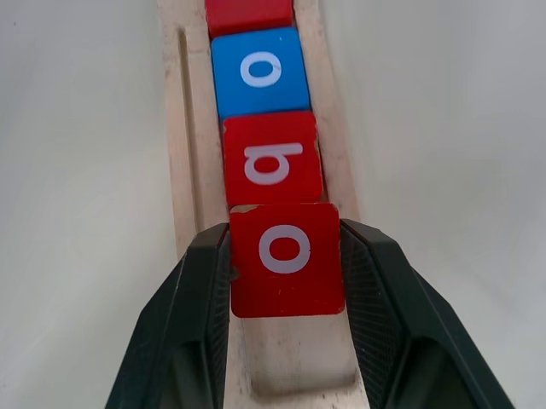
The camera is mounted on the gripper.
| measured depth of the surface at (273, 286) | 9.3 cm |
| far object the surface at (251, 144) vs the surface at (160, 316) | the surface at (251, 144) |
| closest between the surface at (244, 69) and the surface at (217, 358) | the surface at (217, 358) |
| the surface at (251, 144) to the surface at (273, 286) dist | 5.1 cm |
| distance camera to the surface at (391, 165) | 11.7 cm |
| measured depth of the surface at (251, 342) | 11.0 cm |
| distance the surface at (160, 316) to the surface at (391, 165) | 9.0 cm |
